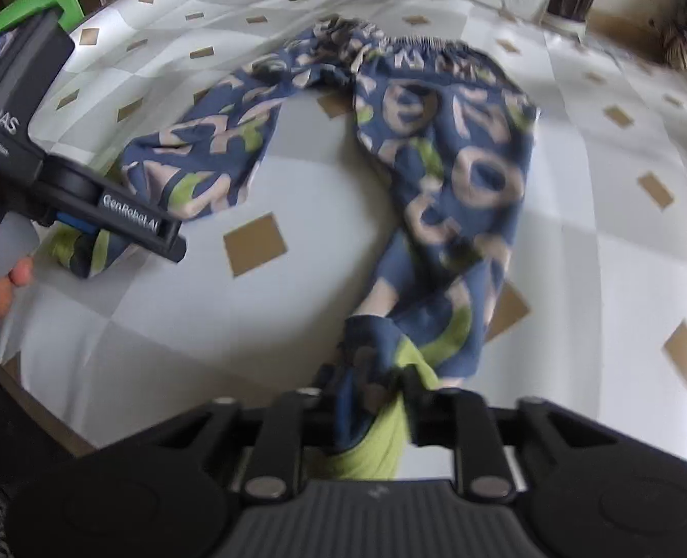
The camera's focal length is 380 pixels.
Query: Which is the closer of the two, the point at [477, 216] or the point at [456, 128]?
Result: point at [477, 216]
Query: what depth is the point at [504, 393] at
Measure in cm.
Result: 20.4
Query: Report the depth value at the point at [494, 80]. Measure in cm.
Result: 45.0
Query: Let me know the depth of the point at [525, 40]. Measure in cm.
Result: 57.8
